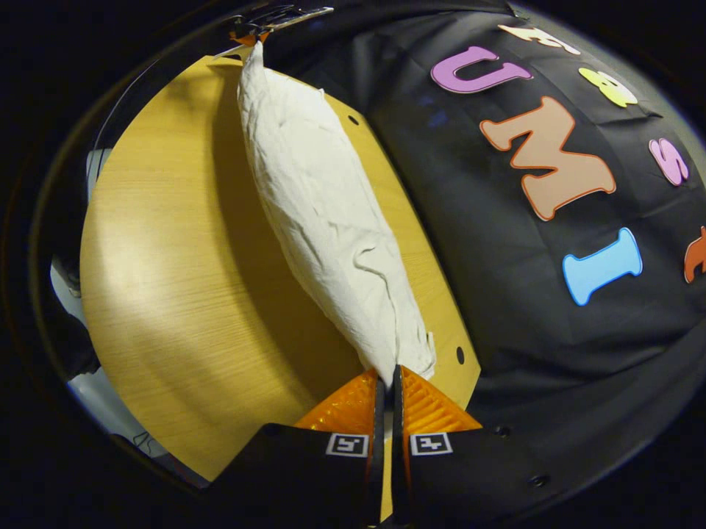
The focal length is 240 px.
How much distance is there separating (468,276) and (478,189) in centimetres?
29.2

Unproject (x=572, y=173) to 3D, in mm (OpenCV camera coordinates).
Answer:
(570, -291, 378)

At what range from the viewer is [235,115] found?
0.797ft

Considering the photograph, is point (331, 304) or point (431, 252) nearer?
point (331, 304)

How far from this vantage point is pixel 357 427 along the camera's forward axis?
2.85 inches

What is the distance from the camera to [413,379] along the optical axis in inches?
4.52

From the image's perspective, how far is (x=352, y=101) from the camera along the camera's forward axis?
27.84 inches

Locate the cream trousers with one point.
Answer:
(327,213)

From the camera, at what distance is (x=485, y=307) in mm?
601

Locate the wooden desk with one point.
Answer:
(165, 279)

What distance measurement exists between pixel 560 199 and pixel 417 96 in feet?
1.849

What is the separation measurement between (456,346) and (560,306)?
1.084 feet

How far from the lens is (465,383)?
0.488 meters

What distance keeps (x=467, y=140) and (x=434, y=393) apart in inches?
28.31

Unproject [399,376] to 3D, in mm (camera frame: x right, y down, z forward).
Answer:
(25, 73, 119)

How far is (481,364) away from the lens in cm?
62.6

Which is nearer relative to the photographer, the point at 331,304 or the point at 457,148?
the point at 331,304

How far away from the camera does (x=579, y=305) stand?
41.5 centimetres
